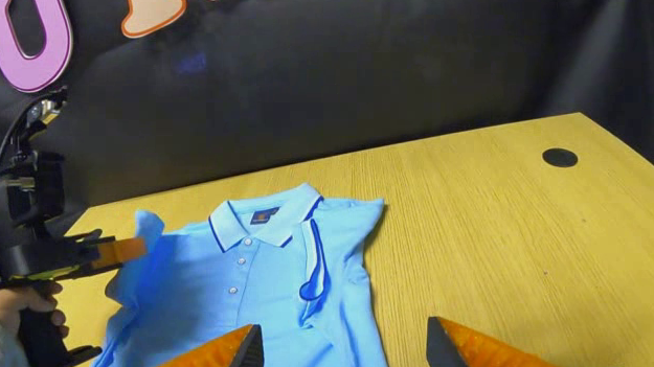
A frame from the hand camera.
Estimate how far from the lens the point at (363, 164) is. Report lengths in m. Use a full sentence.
The distance from the camera to the point at (363, 164) is 0.53 meters.
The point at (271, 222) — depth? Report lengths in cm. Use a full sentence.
The distance from the camera to the point at (271, 222) is 45 centimeters.
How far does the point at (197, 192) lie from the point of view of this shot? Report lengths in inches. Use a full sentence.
The camera sees the point at (197, 192) at a depth of 23 inches.
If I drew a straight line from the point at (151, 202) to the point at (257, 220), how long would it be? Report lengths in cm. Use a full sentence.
The direct distance between the point at (151, 202) and the point at (257, 220) works out to 29 centimeters.
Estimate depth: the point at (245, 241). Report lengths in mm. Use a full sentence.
The camera sees the point at (245, 241) at a depth of 428 millimeters.
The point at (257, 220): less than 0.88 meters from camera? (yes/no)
yes
